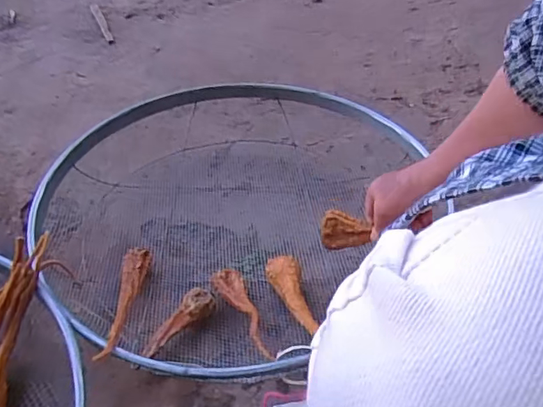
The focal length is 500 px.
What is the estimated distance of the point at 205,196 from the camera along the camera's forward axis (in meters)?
0.773

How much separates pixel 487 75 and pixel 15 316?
1.025m

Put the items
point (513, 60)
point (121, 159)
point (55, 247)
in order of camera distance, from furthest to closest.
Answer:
point (121, 159), point (55, 247), point (513, 60)

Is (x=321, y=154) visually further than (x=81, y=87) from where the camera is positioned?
No

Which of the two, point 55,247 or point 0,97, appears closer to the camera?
point 55,247

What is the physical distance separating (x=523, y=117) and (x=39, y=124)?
84.2 cm

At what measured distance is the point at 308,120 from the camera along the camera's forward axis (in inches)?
37.68

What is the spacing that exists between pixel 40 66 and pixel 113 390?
0.842 metres

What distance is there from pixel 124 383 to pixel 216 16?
3.435ft

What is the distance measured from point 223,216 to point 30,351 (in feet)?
0.994

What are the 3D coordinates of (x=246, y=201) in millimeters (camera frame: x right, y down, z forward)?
(-39, -3, 766)

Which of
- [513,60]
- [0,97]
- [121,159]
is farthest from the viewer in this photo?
[0,97]

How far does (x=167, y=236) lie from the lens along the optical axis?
28.11 inches

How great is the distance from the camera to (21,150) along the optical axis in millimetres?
860

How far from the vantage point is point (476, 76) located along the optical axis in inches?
43.24

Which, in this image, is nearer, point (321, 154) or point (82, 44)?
point (321, 154)

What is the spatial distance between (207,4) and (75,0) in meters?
0.365

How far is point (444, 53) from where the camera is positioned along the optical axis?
1.173 metres

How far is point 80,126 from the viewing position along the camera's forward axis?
36.91 inches

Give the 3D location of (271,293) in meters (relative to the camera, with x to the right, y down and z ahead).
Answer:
(0.000, 0.112, 0.621)

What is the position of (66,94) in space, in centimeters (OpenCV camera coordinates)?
(-41.8, -22.2, 102.4)

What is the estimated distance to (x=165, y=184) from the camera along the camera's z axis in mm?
791

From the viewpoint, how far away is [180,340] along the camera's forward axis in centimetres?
57.1
